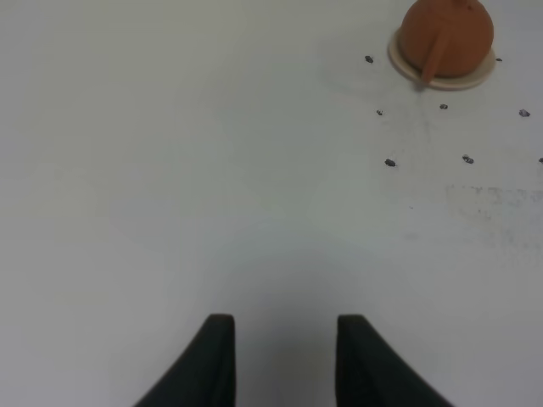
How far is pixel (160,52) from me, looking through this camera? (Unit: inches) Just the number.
21.0

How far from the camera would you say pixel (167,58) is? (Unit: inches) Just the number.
20.8

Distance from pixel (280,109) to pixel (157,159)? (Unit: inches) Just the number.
5.0

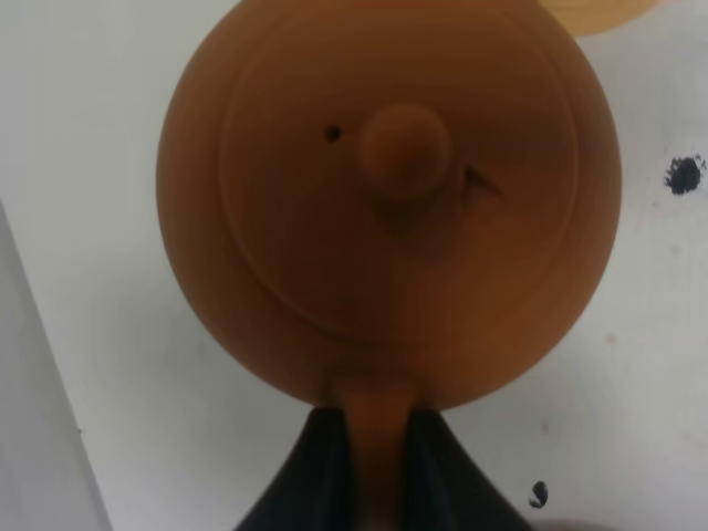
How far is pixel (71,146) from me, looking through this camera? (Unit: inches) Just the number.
11.0

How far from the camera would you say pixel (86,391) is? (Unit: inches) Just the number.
11.9

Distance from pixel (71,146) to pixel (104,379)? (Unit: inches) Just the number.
4.0

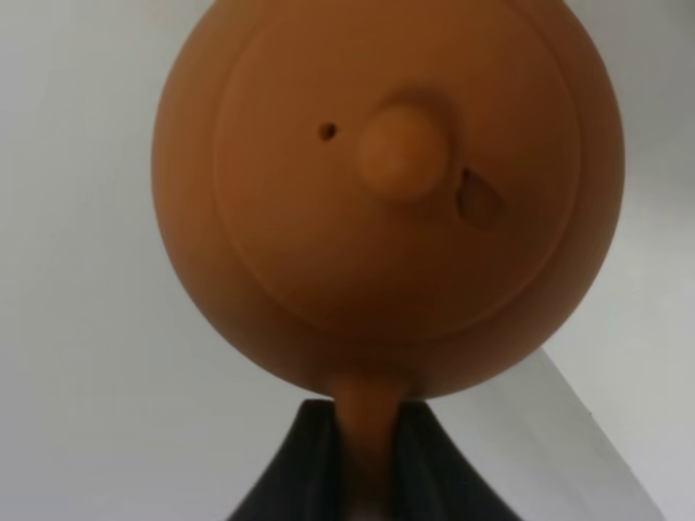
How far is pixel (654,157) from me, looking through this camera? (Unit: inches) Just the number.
7.9

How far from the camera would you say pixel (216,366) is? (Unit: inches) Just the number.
13.9

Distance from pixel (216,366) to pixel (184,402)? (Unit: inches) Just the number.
1.0

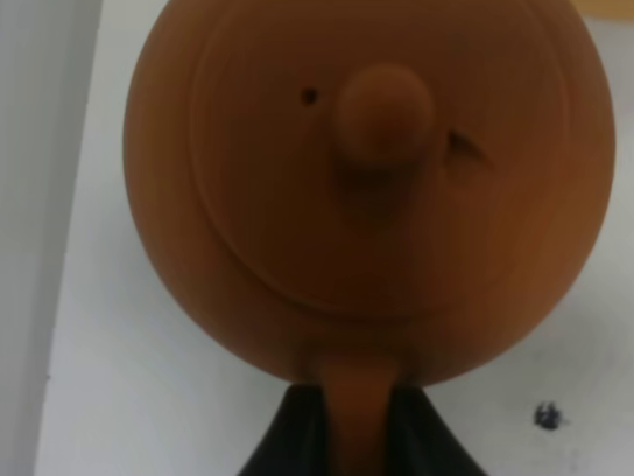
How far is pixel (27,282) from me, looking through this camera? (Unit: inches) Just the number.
11.7

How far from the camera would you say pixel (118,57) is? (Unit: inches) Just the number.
11.0

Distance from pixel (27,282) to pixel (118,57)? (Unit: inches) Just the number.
3.9

